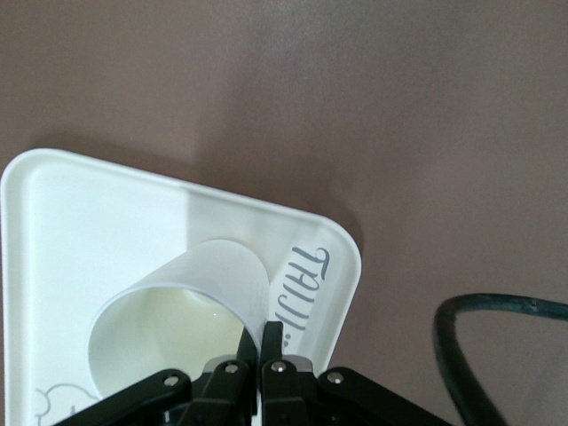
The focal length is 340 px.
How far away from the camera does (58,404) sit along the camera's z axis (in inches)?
10.63

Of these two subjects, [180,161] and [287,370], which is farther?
[180,161]

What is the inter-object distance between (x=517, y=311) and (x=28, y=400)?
369 mm

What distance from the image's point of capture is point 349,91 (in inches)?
7.47

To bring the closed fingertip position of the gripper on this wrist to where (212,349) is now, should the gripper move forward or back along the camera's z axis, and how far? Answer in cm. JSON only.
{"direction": "forward", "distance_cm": 3.0}

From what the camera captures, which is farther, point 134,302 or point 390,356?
point 390,356

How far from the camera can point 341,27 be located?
0.18 metres

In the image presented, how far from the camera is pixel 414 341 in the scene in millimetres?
238

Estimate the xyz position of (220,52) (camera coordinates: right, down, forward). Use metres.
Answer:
(-0.036, -0.089, 0.187)

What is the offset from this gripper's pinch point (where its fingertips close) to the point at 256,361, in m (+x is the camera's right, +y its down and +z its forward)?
(0.000, -0.005, -0.036)

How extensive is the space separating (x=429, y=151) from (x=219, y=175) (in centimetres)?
12.4

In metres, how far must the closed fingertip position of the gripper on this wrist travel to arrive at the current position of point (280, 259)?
0.06

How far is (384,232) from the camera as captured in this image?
0.703 ft

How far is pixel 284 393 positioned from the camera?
10.0cm

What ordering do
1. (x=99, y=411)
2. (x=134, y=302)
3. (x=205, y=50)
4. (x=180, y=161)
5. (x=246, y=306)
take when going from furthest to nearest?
1. (x=180, y=161)
2. (x=205, y=50)
3. (x=134, y=302)
4. (x=246, y=306)
5. (x=99, y=411)

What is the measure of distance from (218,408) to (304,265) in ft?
0.44

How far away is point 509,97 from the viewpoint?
186mm

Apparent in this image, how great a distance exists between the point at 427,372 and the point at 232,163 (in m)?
0.20

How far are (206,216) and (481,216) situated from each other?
168 millimetres

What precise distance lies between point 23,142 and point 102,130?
0.172 ft

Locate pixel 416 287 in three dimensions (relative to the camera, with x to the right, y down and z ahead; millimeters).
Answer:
(86, 48, 225)

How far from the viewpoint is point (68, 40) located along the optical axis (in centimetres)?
18.9

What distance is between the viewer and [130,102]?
7.80 inches

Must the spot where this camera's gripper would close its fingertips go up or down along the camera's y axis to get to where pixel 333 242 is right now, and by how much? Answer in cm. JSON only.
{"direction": "up", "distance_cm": 4.2}

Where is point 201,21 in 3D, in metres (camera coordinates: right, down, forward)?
(-0.045, -0.103, 0.183)

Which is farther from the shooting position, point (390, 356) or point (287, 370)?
point (390, 356)

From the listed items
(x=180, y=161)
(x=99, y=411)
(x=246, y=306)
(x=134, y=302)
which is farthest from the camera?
(x=180, y=161)
